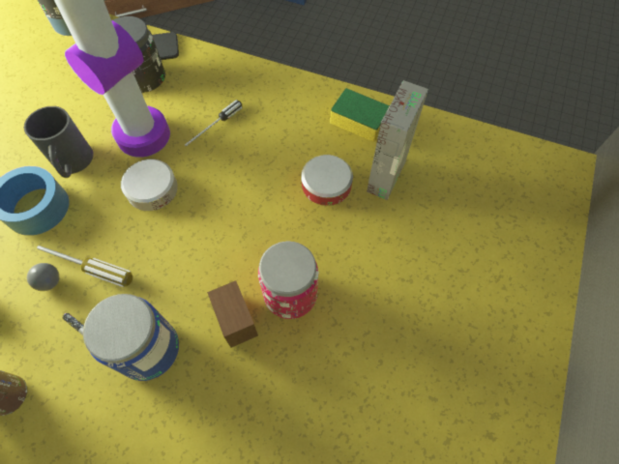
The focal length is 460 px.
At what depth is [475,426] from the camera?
2.028 ft

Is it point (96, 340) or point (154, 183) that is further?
point (154, 183)

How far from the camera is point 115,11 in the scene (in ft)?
7.263

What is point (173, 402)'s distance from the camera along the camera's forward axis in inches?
24.86

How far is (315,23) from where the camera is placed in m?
2.292

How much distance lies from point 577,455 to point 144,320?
0.545 metres

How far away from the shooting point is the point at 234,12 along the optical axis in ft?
7.644

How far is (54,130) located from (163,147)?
18.1 centimetres

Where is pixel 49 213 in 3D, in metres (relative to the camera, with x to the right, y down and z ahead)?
(-0.410, -0.030, 0.730)

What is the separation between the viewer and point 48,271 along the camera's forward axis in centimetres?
68.0

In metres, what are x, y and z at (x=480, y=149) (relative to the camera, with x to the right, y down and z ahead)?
(0.306, -0.148, 0.828)

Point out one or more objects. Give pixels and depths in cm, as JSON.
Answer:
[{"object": "ball", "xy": [43, 276], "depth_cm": 67.3}, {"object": "can", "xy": [327, 180], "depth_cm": 75.5}, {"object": "sponge", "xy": [358, 114], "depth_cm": 81.4}, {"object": "jar", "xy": [131, 337], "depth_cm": 54.9}]

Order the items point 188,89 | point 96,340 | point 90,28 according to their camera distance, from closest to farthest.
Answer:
point 96,340 → point 90,28 → point 188,89

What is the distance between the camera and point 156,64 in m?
0.853

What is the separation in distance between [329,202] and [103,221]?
0.372m

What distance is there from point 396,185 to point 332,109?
17.6 cm

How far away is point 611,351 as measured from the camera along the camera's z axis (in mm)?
559
